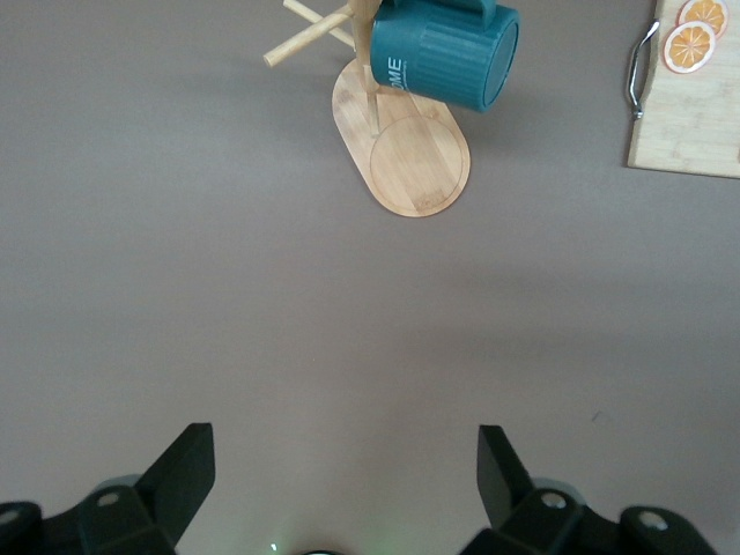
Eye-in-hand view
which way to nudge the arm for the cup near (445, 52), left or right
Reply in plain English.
The side of the gripper that the cup near (445, 52) is on is the right.

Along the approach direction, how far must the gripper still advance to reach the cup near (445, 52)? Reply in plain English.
The fingertips would come level with the cup near (445, 52) after a forward move of 18.9cm.

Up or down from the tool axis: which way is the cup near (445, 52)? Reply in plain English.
In the gripper's own frame, the vertical direction toward the cup near (445, 52) is up.

